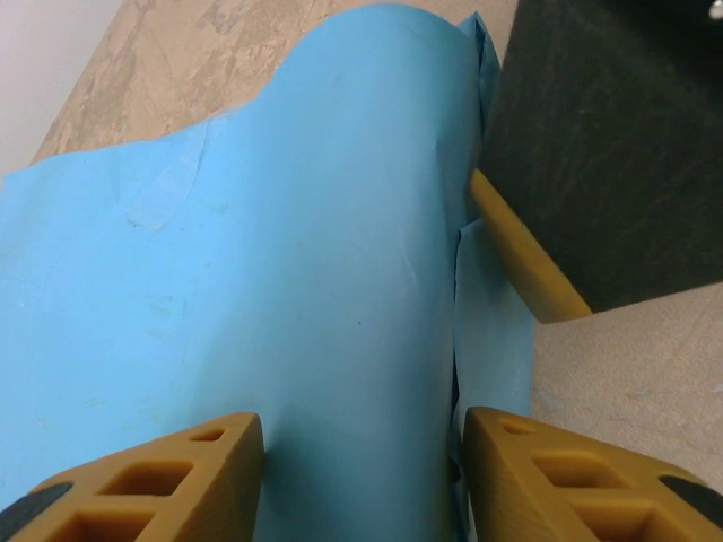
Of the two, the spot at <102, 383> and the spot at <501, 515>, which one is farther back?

The spot at <102, 383> is further.

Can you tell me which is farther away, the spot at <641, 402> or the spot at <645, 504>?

I think the spot at <641, 402>.

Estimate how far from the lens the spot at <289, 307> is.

The spot at <289, 307> sits about 98 mm away.

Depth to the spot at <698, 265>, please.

57 mm from the camera.

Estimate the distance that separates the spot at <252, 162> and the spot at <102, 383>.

roughly 81 mm

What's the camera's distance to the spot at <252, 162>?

Estimated at 128 mm.

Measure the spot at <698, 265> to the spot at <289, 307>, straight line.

73 mm or so.

